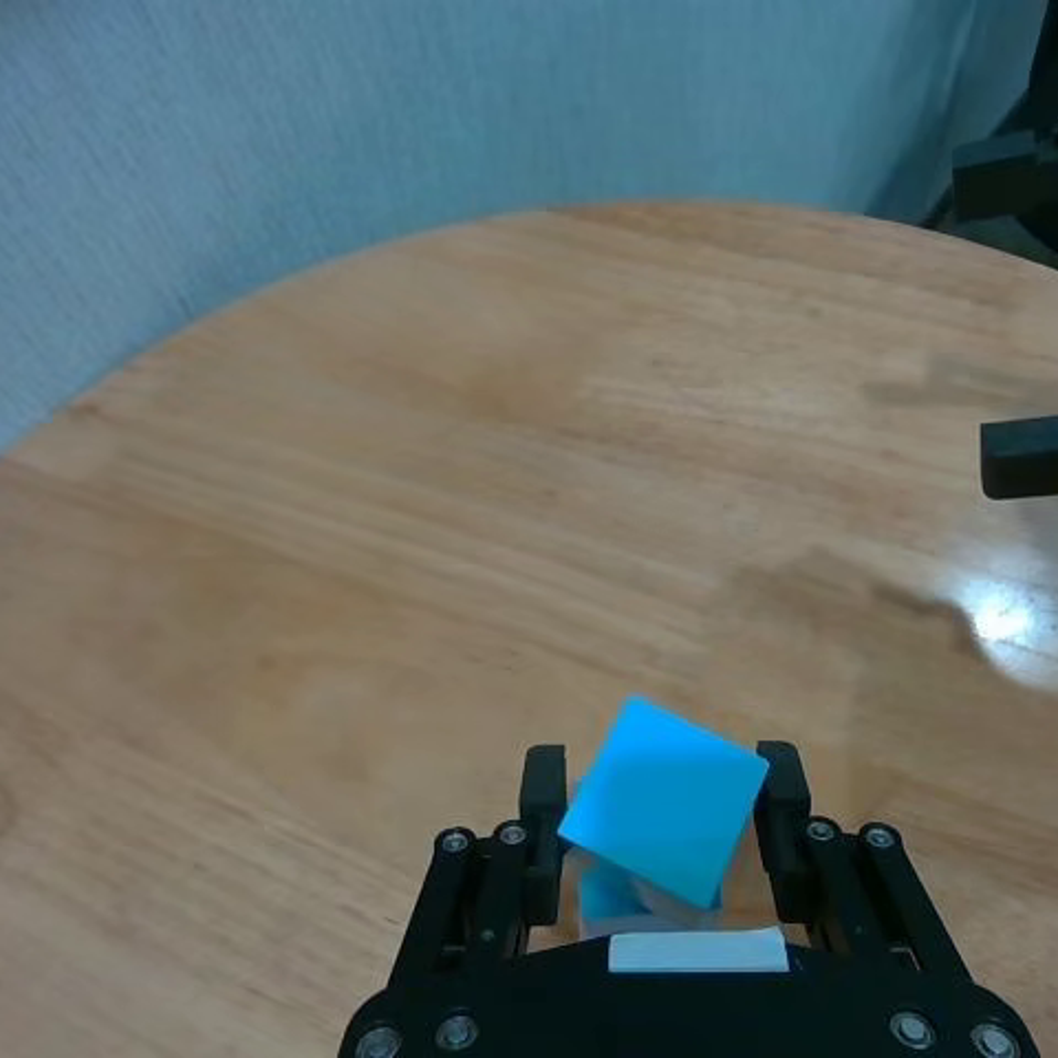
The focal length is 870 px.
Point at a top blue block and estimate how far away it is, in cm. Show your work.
Position in the image: (664, 803)
Opposite edges: (594, 766), (739, 837)
Apparent size = √((739 - 594)² + (837 - 766)²) = 161 px
True size ≈ 2.7 cm
Distance = focal length × true size / apparent size = 870 × 2.7 / 161 = 14.6 cm
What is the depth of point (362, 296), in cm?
36.4
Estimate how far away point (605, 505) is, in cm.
30.3
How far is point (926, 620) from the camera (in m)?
0.273
